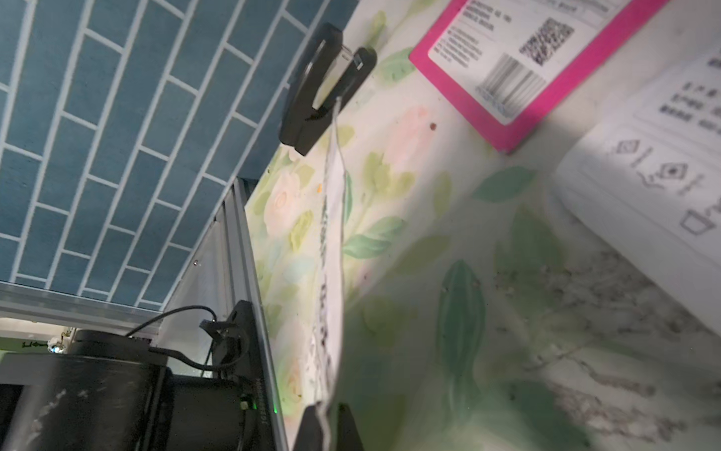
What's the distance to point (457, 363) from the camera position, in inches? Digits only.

5.9

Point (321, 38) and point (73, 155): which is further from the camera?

point (73, 155)

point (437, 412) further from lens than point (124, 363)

No.

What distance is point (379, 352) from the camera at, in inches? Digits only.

7.2

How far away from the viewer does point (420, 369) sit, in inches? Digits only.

6.4

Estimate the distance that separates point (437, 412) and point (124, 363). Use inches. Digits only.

6.7

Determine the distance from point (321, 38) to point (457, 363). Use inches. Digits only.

9.0

